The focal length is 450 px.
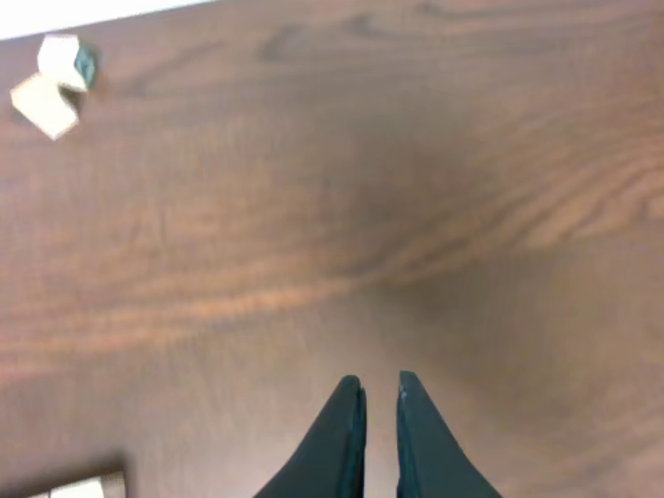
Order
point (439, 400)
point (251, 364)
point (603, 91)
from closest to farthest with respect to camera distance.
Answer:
point (439, 400) → point (251, 364) → point (603, 91)

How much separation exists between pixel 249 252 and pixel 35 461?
0.658 ft

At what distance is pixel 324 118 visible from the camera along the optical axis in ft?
1.339

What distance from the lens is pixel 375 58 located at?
0.430m

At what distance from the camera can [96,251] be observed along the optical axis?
1.232ft

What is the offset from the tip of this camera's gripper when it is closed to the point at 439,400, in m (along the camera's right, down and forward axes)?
(0.068, 0.073, 0.217)

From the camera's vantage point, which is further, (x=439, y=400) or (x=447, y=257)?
(x=447, y=257)

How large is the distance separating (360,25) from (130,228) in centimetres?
29.1

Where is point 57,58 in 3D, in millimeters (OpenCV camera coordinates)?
(-240, -167, 412)

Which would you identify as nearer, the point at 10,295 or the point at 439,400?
the point at 439,400

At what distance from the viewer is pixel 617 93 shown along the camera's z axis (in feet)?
1.300

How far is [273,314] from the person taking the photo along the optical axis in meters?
0.344

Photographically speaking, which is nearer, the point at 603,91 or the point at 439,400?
the point at 439,400

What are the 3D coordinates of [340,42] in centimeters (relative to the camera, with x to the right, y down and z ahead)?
(0.9, -20.4, 44.1)

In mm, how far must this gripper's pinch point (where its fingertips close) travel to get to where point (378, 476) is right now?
236

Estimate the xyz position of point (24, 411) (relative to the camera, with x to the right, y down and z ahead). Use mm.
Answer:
(-215, 114, 333)

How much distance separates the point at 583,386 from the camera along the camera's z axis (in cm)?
30.6

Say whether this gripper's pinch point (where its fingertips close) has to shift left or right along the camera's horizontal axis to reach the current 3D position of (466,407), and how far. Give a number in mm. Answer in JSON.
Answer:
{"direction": "right", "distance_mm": 87}

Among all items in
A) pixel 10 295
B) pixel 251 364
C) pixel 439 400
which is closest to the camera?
pixel 439 400

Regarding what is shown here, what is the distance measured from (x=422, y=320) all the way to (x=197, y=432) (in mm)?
177

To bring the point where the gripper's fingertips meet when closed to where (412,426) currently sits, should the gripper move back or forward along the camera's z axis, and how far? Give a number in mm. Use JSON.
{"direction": "back", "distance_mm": 23}

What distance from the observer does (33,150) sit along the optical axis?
417mm

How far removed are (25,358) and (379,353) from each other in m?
0.260

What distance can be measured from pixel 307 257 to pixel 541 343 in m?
0.189

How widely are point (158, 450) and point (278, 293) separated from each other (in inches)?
5.24

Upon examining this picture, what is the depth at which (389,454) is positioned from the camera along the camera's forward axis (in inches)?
11.89

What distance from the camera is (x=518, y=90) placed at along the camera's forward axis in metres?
0.405
